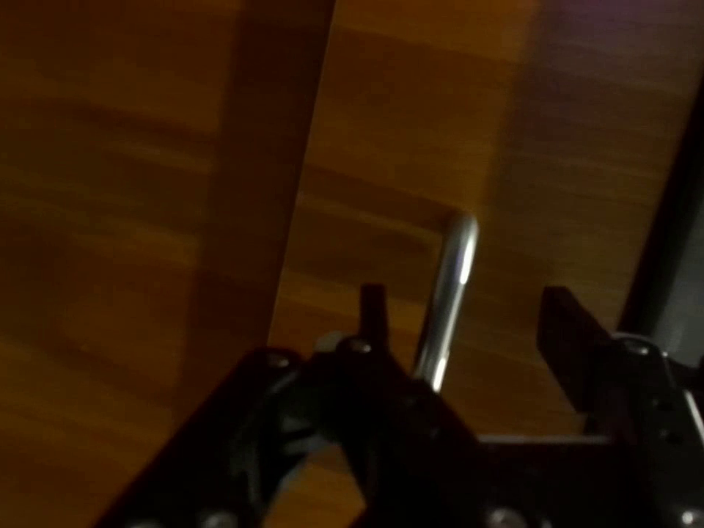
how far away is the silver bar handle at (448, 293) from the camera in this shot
16.8 cm
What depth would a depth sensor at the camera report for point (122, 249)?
20.0 cm
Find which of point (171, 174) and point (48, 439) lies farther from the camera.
Point (48, 439)
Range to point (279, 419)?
10.5 cm
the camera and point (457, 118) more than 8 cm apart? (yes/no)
Yes
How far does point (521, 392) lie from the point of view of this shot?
17.7 cm
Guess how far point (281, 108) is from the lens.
17.9 cm
